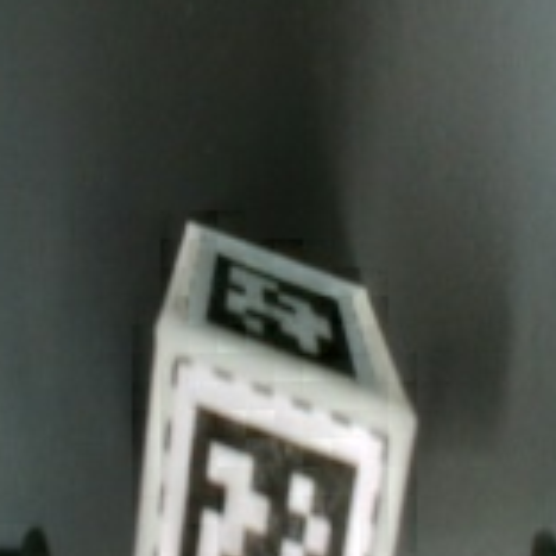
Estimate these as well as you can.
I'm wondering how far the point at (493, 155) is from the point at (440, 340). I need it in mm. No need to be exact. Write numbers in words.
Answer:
nineteen millimetres
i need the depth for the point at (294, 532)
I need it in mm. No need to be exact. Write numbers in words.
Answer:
sixty-eight millimetres
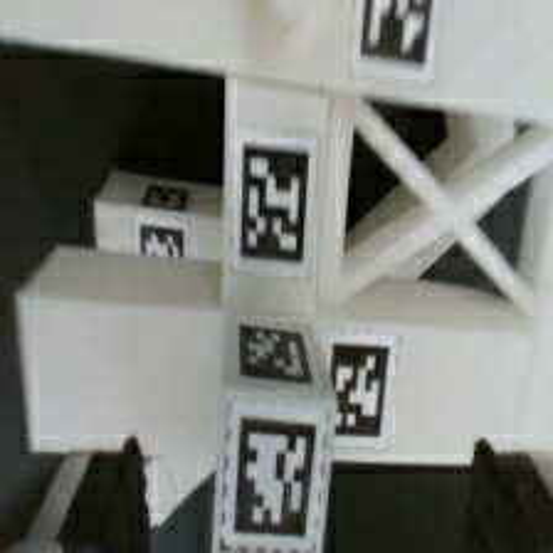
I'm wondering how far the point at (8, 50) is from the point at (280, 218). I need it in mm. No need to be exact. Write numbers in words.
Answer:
one hundred sixty-two millimetres
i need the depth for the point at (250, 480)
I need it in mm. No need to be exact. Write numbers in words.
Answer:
one hundred two millimetres
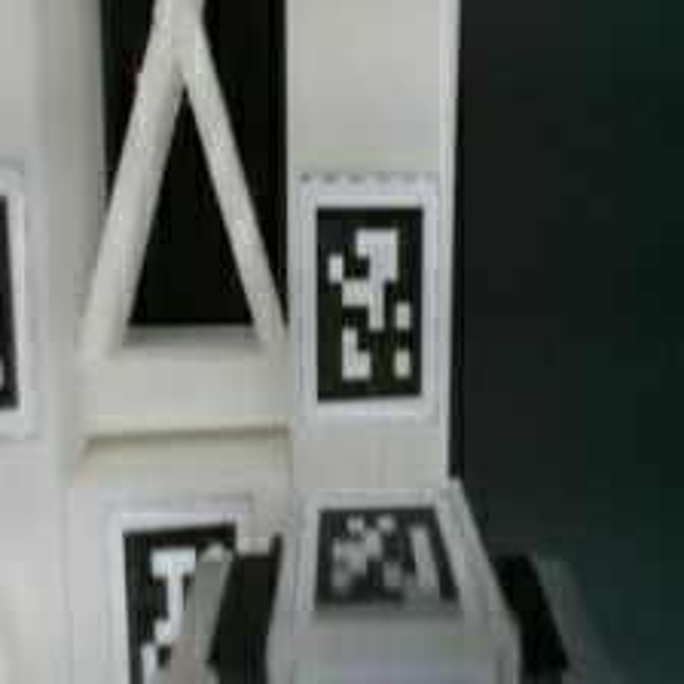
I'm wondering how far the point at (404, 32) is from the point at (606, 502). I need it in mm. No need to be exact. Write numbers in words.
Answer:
one hundred nine millimetres
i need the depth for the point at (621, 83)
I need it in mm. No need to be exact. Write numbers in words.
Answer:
one hundred thirty-four millimetres
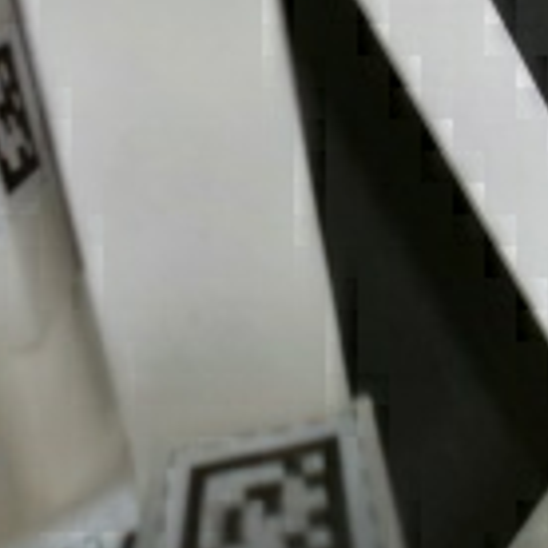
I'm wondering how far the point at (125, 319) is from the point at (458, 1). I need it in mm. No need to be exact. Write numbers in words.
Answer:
ninety-two millimetres
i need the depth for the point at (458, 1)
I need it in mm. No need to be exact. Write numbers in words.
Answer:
one hundred forty-four millimetres
